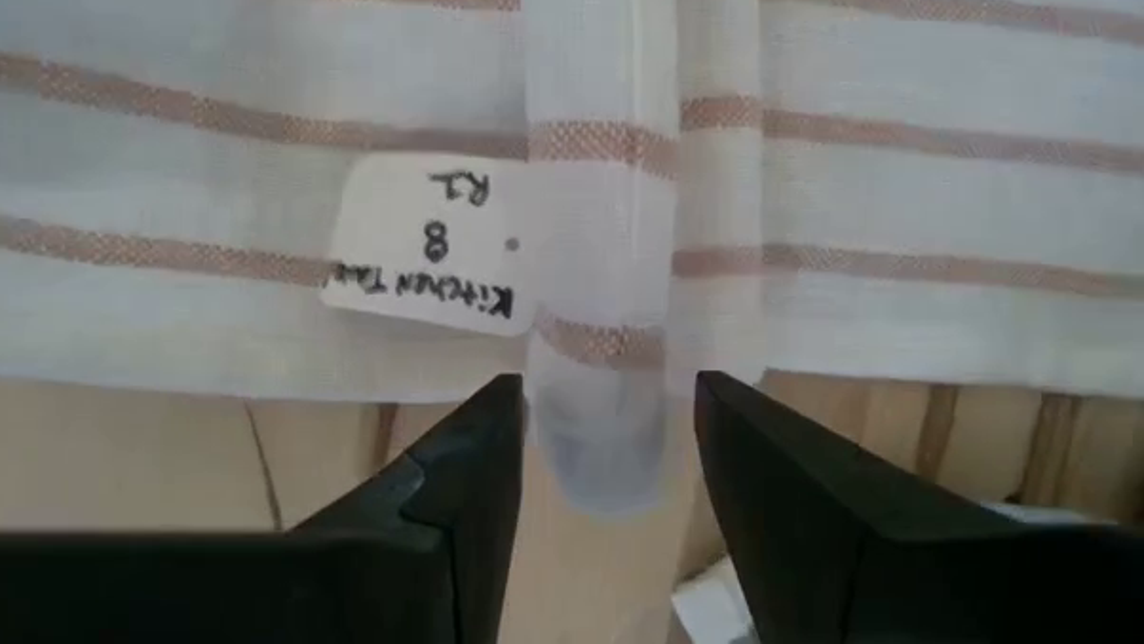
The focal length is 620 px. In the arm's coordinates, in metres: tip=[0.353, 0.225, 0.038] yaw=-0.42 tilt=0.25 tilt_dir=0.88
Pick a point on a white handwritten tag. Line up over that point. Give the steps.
White handwritten tag: pixel (422, 263)
Spot straight below the gripper: (589, 362)
Gap right in the image ≈ -0.037 m
Gap up in the image ≈ 0.024 m
Image right, in the arm's axes = (cos(yaw), sin(yaw)) = (cos(-0.42), sin(-0.42)) = (0.913, -0.408)
Image up, in the arm's axes = (-sin(yaw), cos(yaw)) = (0.408, 0.913)
Move = gap right × image right + gap up × image up = -0.037 × (0.913, -0.408) + 0.024 × (0.408, 0.913) = (-0.024, 0.037) m
Goal = tip + move = (0.353, 0.225) + (-0.024, 0.037) = (0.329, 0.262) m
Length of the move = √((-0.024)² + 0.037²) = 0.044 m
Lined up already (within 0.02 m)? 0.044 ≥ 0.02, so no
